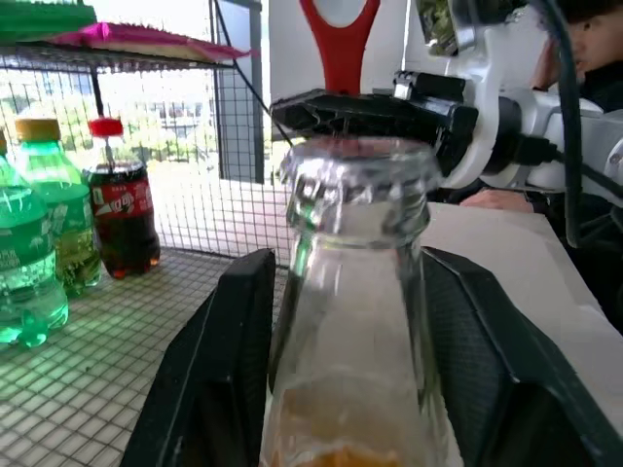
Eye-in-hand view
<question>The point at column 606, row 172 vs the point at column 18, row 193: is the first one nearer the camera?
A: No B: Yes</question>
<answer>B</answer>
<question>Quick one: the point at column 54, row 122 nearer the lens than the point at column 372, row 122?
A: Yes B: No</question>
<answer>B</answer>
<question>What depth would a depth sensor at the camera report for the point at column 325, row 222?
A: 14.7 cm B: 8.1 cm</question>
<answer>B</answer>
<question>depth from camera for the point at column 227, row 277
A: 4.0 cm B: 8.4 cm</question>
<answer>B</answer>
<question>The point at column 314, row 350 — depth?
A: 2.5 cm B: 8.4 cm C: 4.6 cm D: 15.5 cm</question>
<answer>B</answer>
<question>How far off is the point at column 314, row 350 from the point at column 54, row 122?
A: 64.8 cm B: 33.6 cm</question>
<answer>B</answer>
